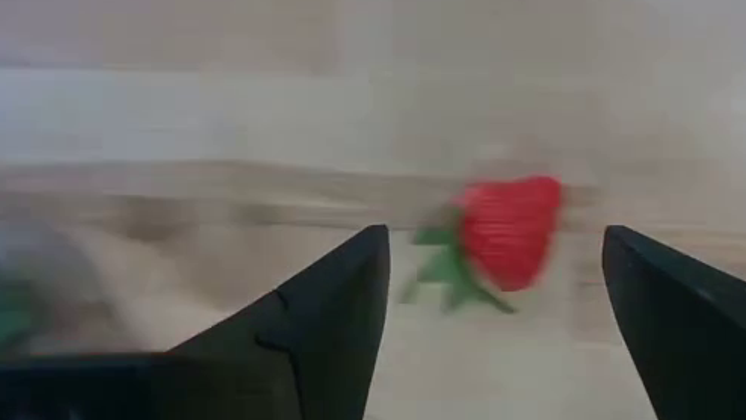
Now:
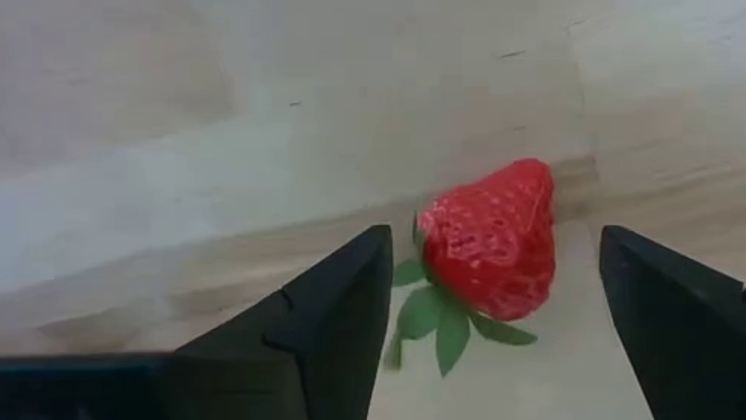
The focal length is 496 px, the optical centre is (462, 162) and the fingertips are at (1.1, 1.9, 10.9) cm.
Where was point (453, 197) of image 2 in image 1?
[489, 187]
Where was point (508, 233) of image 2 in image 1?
[523, 226]
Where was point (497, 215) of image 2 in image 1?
[519, 210]
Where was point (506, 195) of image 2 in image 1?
[529, 198]
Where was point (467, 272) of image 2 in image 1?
[485, 245]
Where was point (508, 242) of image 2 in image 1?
[522, 232]
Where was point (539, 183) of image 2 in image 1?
[553, 198]
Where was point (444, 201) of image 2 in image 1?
[481, 188]
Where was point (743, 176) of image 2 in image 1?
[709, 236]
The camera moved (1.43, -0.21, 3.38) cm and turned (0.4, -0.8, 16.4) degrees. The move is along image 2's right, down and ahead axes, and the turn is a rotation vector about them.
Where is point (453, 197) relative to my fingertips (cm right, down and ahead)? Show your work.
Match in image 1: (489, 187)
Lens distortion: small
Corrected for the turn = (489, 187) rotated by (-0.4, 0.8, -16.4) degrees = (502, 181)
Disparity in x = 502 - 453 = 49 px
Pixels from centre = 502 - 462 = 40 px
Depth = (focal length · move right - pixels from centre · move ahead) / disparity = (496 · 1.43 - 40 · 3.38) / 49 = (709.28 - 135.2) / 49 = 574.08 / 49 = 11.7 cm
Right of the camera = (x - centre x) · depth / focal length = (453 - 462) · 11.7 / 496 = -0.2 cm
Down from the camera = (y - centre y) · depth / focal length = (197 - 162) · 11.7 / 496 = 0.8 cm
From the fingertips = (right, down, depth) - fingertips = (-0.2, 0.8, 11.7) - (1.1, 1.9, 10.9) = (-1.3, -1.1, 0.8) cm
Would the fingertips close on that exact spot? maybe
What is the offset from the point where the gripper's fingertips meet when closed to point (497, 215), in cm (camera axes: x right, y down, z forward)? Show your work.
Match in image 1: (519, 210)
Lens distortion: small
Corrected for the turn = (519, 210) rotated by (-0.4, 0.8, -16.4) degrees = (538, 194)
Disparity in x = 538 - 497 = 41 px
Pixels from centre = 538 - 462 = 76 px
Depth = (focal length · move right - pixels from centre · move ahead) / disparity = (496 · 1.43 - 76 · 3.38) / 41 = (709.28 - 256.88) / 41 = 452.4 / 41 = 11.0 cm
Right of the camera = (x - centre x) · depth / focal length = (497 - 462) · 11.0 / 496 = 0.8 cm
Down from the camera = (y - centre y) · depth / focal length = (215 - 162) · 11.0 / 496 = 1.2 cm
From the fingertips = (right, down, depth) - fingertips = (0.8, 1.2, 11.0) - (1.1, 1.9, 10.9) = (-0.3, -0.7, 0.1) cm
Would the fingertips close on that exact spot? yes
